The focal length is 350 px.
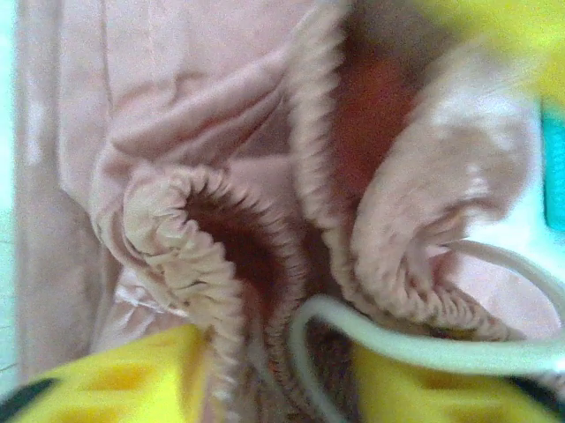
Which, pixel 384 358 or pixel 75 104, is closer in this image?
pixel 384 358

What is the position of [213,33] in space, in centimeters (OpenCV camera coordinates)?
(-3.2, -9.0, 17.2)

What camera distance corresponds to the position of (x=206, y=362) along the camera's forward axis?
87 mm

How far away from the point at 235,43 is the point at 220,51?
0.038 ft

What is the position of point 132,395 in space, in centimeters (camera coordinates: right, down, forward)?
(-2.5, 3.2, 6.0)

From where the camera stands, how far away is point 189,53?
163 millimetres

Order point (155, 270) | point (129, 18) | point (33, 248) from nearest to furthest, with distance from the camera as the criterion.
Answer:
point (155, 270) < point (33, 248) < point (129, 18)

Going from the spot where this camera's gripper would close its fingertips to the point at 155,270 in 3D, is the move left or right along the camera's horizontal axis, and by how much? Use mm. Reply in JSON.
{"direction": "left", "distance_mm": 33}

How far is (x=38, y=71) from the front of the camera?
0.126m

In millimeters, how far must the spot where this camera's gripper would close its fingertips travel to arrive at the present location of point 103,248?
84

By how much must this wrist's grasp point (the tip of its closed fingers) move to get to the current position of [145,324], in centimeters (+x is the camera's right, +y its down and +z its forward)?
(-4.8, 0.5, 3.0)

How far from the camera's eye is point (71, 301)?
12.8 cm

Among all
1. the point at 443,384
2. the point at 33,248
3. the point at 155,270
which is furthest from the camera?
the point at 33,248

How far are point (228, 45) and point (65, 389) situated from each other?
16.6 cm

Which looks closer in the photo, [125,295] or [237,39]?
[125,295]

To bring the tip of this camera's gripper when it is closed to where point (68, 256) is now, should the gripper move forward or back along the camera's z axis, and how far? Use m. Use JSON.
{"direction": "forward", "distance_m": 0.035}

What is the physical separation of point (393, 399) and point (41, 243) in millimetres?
124

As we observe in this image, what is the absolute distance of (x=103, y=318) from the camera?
13.0 cm

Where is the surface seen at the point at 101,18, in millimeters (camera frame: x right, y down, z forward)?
(-72, -80, 141)

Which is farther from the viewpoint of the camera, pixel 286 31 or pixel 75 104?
pixel 286 31

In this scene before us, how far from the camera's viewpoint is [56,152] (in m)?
0.128

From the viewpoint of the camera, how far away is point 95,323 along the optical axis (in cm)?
13.1

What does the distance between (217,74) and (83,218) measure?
9.3 cm

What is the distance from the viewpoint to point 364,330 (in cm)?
7.8

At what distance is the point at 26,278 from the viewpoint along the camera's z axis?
120 millimetres

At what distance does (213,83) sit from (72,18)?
0.200ft
